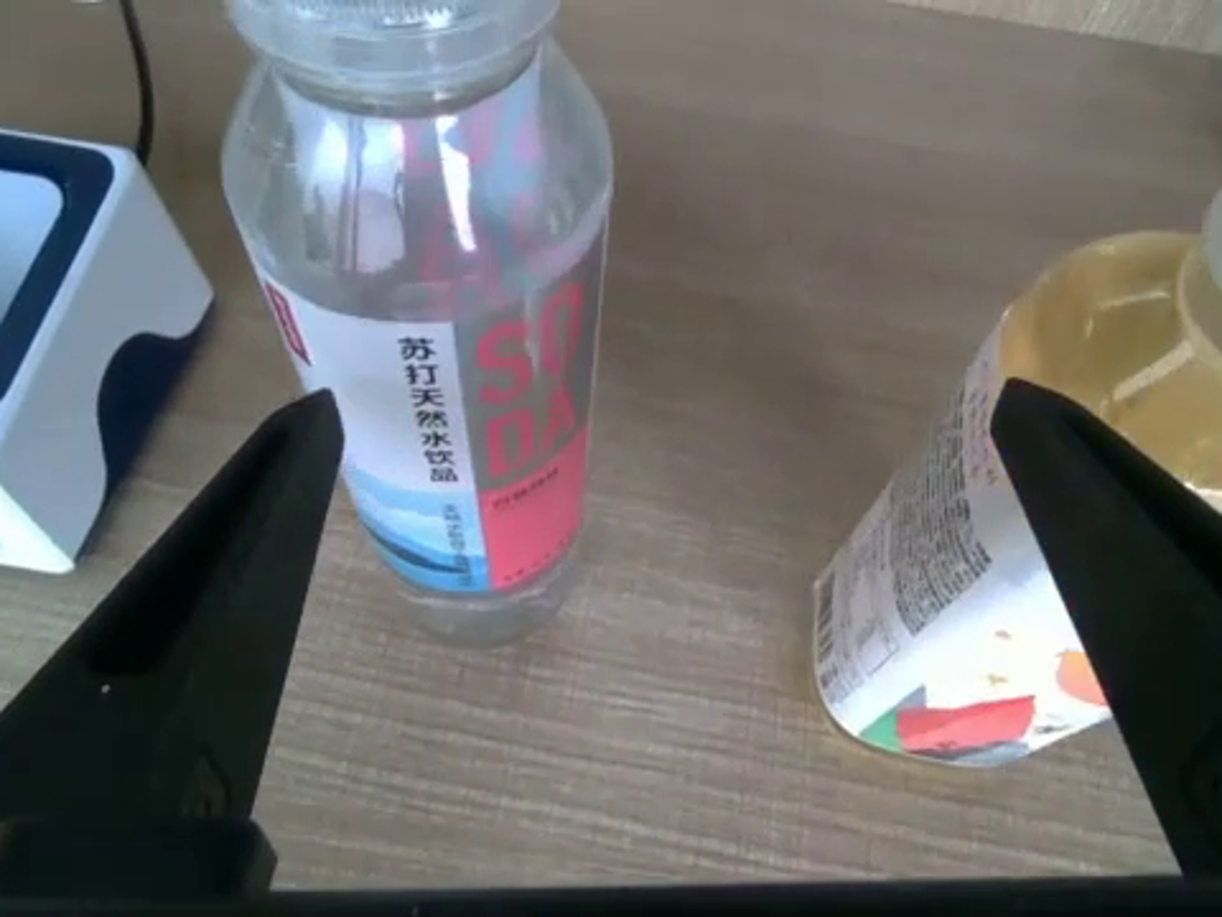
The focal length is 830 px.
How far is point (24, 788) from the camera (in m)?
0.066
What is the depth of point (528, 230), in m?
0.129
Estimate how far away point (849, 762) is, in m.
0.233
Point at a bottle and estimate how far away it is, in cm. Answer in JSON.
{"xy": [416, 151], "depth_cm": 11.5}
